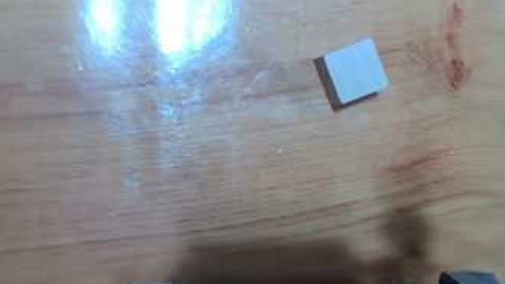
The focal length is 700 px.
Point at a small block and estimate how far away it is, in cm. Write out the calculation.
Pixel: (352, 64)
Opposite edges: (346, 46), (365, 97)
Size in pixels = sqrt((365 - 346)**2 + (97 - 46)**2) = 54 px
True size ~ 3.1 cm
Distance from the camera = focal length * true size / size in pixels = 700 * 3.1 / 54 = 40.2 cm
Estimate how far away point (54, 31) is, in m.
0.426
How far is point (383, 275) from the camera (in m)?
0.428
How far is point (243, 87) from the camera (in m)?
0.427
